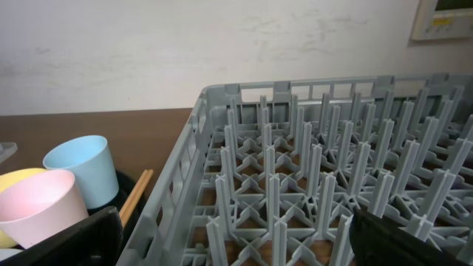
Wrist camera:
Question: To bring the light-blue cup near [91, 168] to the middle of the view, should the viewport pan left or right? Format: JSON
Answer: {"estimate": "left"}

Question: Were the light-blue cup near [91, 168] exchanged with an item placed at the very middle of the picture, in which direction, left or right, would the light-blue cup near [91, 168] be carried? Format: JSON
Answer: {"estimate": "right"}

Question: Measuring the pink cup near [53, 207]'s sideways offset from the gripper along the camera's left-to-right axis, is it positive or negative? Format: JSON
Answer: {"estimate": "negative"}

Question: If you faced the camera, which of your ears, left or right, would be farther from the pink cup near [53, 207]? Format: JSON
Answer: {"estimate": "left"}

